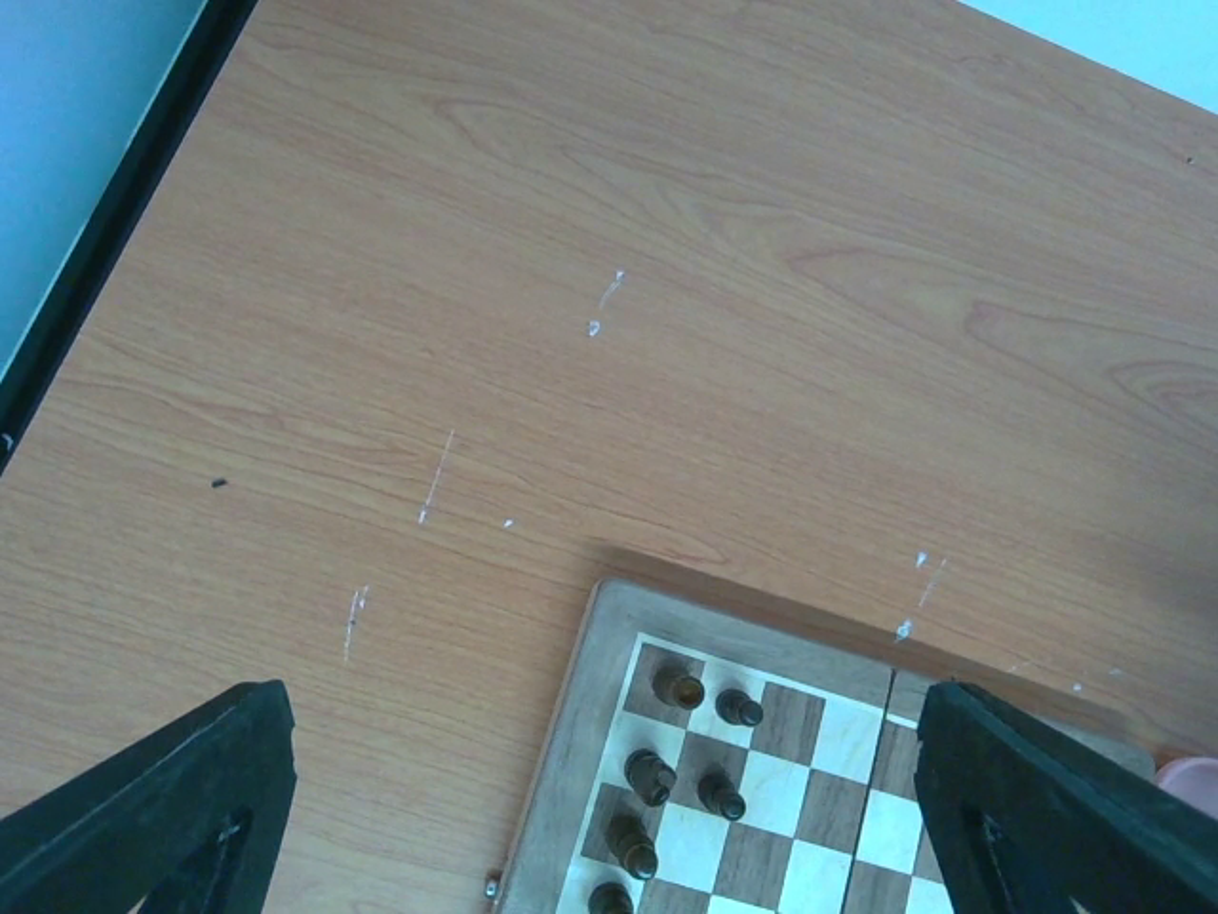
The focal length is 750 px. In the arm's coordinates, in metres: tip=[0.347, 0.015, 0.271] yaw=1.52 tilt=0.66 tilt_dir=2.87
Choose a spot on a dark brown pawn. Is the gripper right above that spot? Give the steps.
Dark brown pawn: at (737, 709)
Going straight down, the gripper lands at: (515, 648)
Offset right in the image ~ 0.092 m
Offset up in the image ~ -0.024 m
Image right, in the arm's axes = (cos(yaw), sin(yaw)) = (cos(1.52), sin(1.52)) = (0.051, 0.999)
Image up, in the arm's axes = (-sin(yaw), cos(yaw)) = (-0.999, 0.051)
Move = offset right * image right + offset up * image up = 0.092 * (0.051, 0.999) + (-0.024) * (-0.999, 0.051) = (0.029, 0.091) m
Goal = tip + move = (0.347, 0.015) + (0.029, 0.091) = (0.376, 0.106) m
Length of the move = sqrt(0.029**2 + 0.091**2) = 0.096 m
Lined up (within 0.02 m)? 0.096 >= 0.02, so no
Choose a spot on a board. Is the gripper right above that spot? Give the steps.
Board: at (830, 838)
Going straight down, the gripper lands at: (515, 648)
Offset right in the image ~ 0.138 m
Offset up in the image ~ -0.082 m
Image right, in the arm's axes = (cos(yaw), sin(yaw)) = (cos(1.52), sin(1.52)) = (0.051, 0.999)
Image up, in the arm's axes = (-sin(yaw), cos(yaw)) = (-0.999, 0.051)
Move = offset right * image right + offset up * image up = 0.138 * (0.051, 0.999) + (-0.082) * (-0.999, 0.051) = (0.089, 0.134) m
Goal = tip + move = (0.347, 0.015) + (0.089, 0.134) = (0.436, 0.149) m
Length of the move = sqrt(0.089**2 + 0.134**2) = 0.161 m
Lined up (within 0.02 m)? 0.161 >= 0.02, so no
